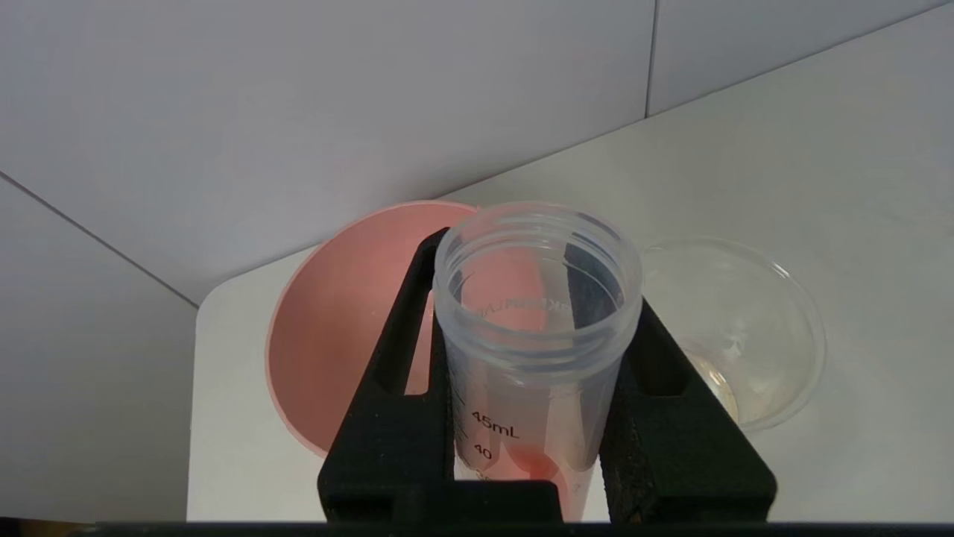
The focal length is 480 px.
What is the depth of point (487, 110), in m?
0.333
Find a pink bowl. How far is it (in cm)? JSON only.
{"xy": [339, 293], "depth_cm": 29.7}
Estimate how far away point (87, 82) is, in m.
0.242
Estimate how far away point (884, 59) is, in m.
0.359
